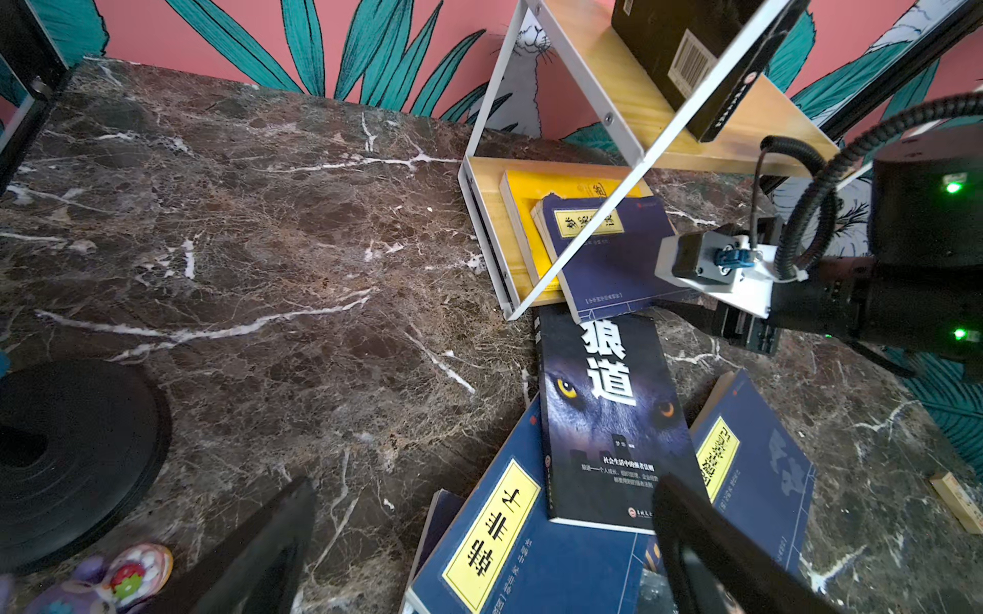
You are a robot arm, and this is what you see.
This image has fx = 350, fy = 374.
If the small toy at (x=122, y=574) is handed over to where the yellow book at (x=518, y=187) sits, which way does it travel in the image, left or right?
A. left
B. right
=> B
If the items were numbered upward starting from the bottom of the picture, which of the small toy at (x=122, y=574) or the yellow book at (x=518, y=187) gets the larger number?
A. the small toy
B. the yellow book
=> B
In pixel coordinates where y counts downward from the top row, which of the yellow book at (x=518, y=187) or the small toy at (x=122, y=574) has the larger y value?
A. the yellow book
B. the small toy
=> B
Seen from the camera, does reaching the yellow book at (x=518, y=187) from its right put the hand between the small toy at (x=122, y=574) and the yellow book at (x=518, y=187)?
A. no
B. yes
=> A
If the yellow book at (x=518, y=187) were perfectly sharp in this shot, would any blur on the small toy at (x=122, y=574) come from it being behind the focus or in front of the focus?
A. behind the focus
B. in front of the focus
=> B
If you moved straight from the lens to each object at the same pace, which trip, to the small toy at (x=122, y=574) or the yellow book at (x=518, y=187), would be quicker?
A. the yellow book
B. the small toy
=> B
